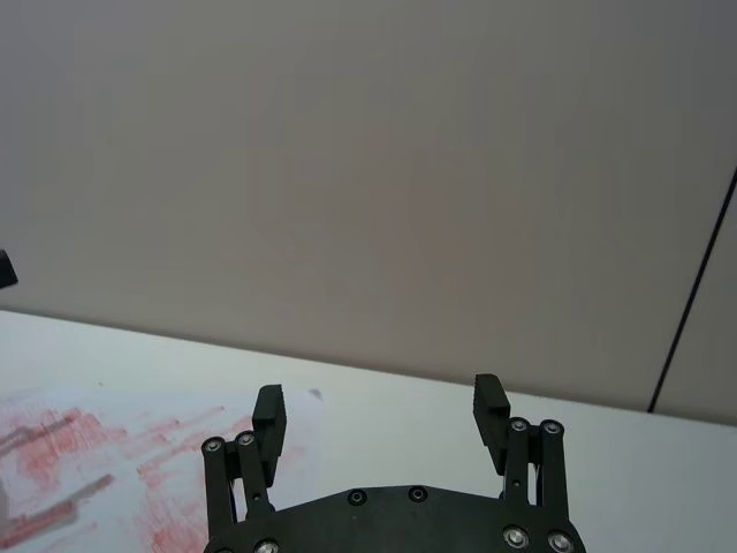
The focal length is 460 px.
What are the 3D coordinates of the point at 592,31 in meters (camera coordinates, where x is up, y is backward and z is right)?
(0.158, -0.290, 0.146)

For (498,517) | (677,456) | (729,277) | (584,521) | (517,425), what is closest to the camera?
(498,517)

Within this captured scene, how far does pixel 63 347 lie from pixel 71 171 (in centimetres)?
18.5

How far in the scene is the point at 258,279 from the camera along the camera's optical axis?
44.9 cm

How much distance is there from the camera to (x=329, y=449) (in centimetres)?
36.9

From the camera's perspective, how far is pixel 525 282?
384mm

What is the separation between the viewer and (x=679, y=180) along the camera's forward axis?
319 millimetres

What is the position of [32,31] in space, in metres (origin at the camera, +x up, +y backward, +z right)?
(0.208, -0.382, -0.283)

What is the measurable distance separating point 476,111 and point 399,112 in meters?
0.057

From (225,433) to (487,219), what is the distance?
28.0 centimetres

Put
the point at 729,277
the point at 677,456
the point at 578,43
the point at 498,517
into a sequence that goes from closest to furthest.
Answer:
the point at 498,517 < the point at 578,43 < the point at 729,277 < the point at 677,456

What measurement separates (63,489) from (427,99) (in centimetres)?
39.0

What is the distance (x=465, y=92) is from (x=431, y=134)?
38mm

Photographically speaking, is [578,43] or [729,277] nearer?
[578,43]

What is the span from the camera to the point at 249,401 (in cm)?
41.5

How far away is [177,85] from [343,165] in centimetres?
15.3

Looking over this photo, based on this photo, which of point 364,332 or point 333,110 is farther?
point 364,332

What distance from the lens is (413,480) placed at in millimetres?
348

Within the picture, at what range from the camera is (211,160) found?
0.399 metres

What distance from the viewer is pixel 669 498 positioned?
1.108ft

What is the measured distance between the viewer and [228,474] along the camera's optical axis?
14.2 cm

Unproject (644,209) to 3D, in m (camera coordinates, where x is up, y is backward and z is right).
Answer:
(0.050, -0.333, 0.206)

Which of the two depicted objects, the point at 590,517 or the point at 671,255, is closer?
the point at 590,517
